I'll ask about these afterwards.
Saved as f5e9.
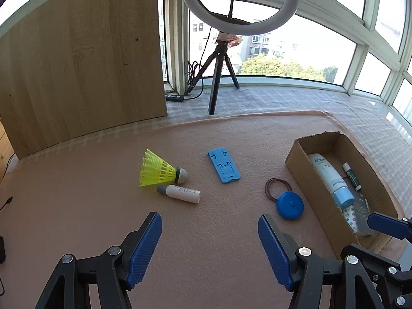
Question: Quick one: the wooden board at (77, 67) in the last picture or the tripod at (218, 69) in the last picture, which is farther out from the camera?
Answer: I think the tripod.

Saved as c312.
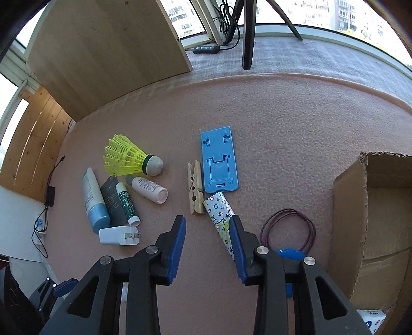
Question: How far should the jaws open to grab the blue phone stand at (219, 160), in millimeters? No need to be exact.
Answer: roughly 38 millimeters

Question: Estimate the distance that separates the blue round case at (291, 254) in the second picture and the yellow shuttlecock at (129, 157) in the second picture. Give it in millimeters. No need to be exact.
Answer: I'd say 209 millimeters.

